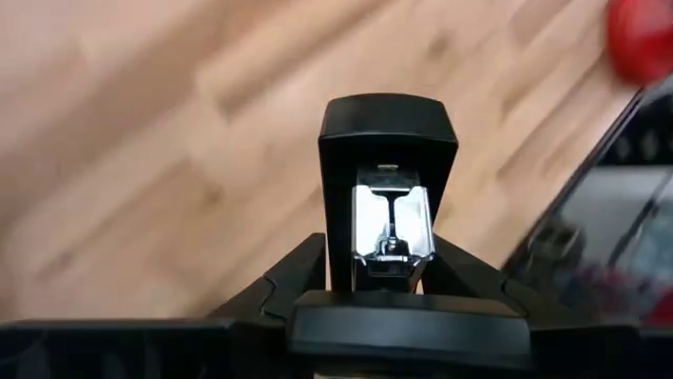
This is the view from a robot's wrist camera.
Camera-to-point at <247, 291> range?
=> Estimated at 7 cm.
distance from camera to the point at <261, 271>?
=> 30 cm or so.
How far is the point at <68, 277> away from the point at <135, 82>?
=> Looks like 15 cm.
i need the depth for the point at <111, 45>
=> It's 25 cm away.
